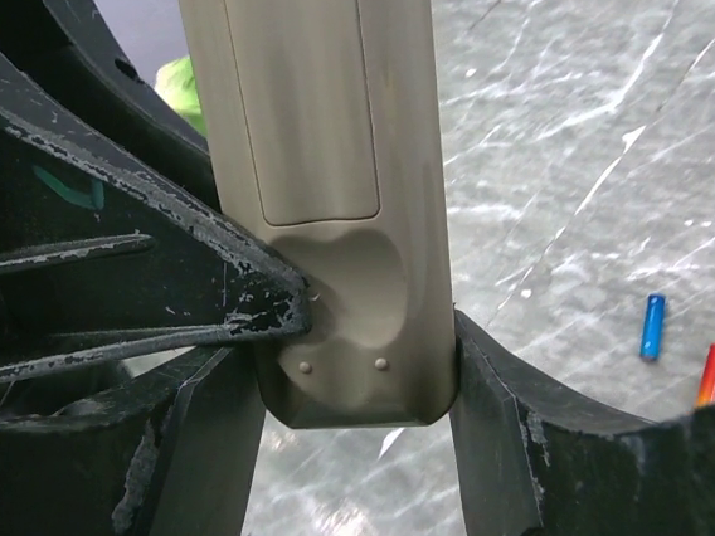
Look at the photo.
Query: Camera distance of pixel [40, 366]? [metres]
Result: 0.106 metres
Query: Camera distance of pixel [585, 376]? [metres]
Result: 0.309 metres
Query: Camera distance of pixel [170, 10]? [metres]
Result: 0.621 metres
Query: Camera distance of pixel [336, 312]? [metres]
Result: 0.107 metres
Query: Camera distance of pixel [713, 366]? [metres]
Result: 0.277 metres
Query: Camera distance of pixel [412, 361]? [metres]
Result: 0.109 metres
